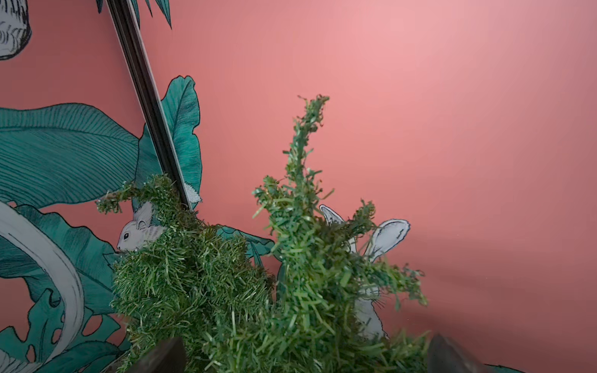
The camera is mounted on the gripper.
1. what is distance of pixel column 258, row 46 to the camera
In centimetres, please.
~47 cm
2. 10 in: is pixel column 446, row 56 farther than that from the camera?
yes
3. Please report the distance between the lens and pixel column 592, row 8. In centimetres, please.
~26 cm
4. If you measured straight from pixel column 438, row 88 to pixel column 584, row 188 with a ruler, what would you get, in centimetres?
~19 cm
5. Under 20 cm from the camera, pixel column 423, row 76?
no
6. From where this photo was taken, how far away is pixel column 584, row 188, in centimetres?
~29 cm
